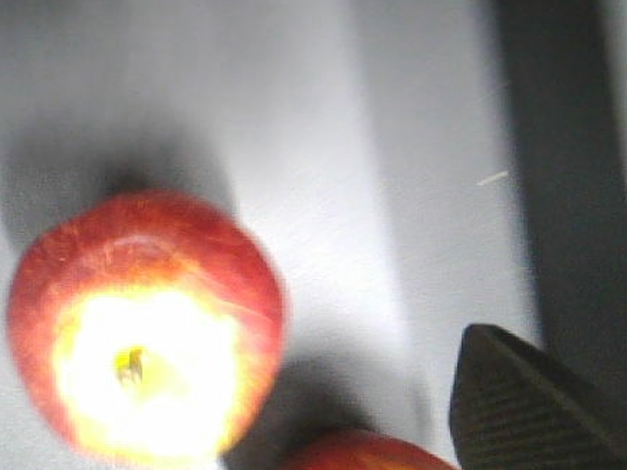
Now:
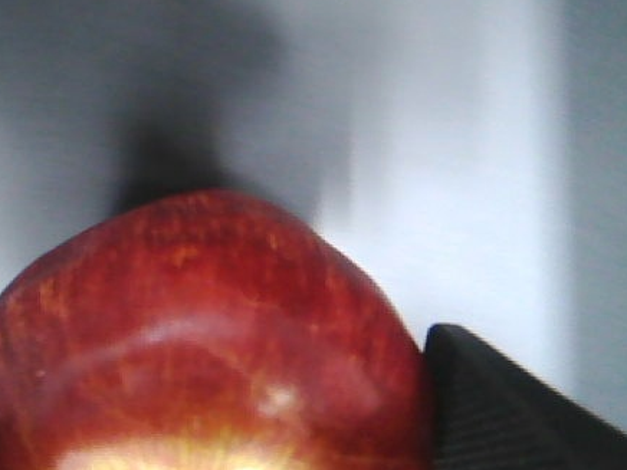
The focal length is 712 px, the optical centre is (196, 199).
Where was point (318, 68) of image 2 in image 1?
[184, 95]
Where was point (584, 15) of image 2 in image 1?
[366, 48]
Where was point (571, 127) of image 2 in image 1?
[369, 128]
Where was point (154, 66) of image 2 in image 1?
[63, 101]
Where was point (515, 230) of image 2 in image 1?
[341, 207]
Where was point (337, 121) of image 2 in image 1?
[202, 134]
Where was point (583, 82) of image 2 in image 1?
[372, 95]
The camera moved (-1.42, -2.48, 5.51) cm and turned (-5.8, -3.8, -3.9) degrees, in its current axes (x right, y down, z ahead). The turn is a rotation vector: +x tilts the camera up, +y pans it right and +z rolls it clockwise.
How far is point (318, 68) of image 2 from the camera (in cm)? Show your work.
Same point in image 1: (184, 95)
Lens distortion: small
Corrected for the turn = (184, 95) rotated by (5.8, 3.8, 3.9) degrees = (241, 21)
Parallax in x = 241 - 318 = -77 px
Pixels from centre = 241 - 196 = 45 px
Depth = (focal length * move right - pixels from centre * move ahead) / parallax = (712 * (-1.42) - 45 * 5.51) / (-77) = (-1011.04 - 247.95) / (-77) = -1258.99 / (-77) = 16.4 cm
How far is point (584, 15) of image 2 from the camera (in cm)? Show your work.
Same point in image 1: (366, 48)
Lens distortion: small
Corrected for the turn = (366, 48) rotated by (5.8, 3.8, 3.9) degrees = (435, -19)
Parallax in x = 435 - 584 = -149 px
Pixels from centre = 435 - 196 = 239 px
Depth = (focal length * move right - pixels from centre * move ahead) / parallax = (712 * (-1.42) - 239 * 5.51) / (-149) = (-1011.04 - 1316.89) / (-149) = -2327.93 / (-149) = 15.6 cm
